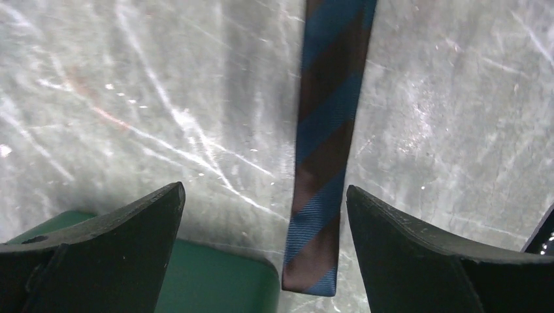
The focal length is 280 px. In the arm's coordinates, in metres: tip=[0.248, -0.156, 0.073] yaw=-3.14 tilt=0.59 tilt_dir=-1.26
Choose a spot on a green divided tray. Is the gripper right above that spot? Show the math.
Green divided tray: at (218, 282)
Where the gripper would land: (285, 155)
Gap right in the picture ≈ -0.043 m
Gap up in the picture ≈ -0.093 m
Picture right, in the arm's axes = (cos(yaw), sin(yaw)) = (cos(-3.14), sin(-3.14)) = (-1.000, -0.002)
Picture up, in the arm's axes = (-sin(yaw), cos(yaw)) = (0.002, -1.000)
Move = gap right × picture right + gap up × picture up = -0.043 × (-1.000, -0.002) + (-0.093) × (0.002, -1.000) = (0.043, 0.093) m
Target = tip + move = (0.248, -0.156) + (0.043, 0.093) = (0.291, -0.063) m
Distance to move = √(0.043² + 0.093²) = 0.102 m
Lined up (within 0.02 m)? 0.102 ≥ 0.02, so no
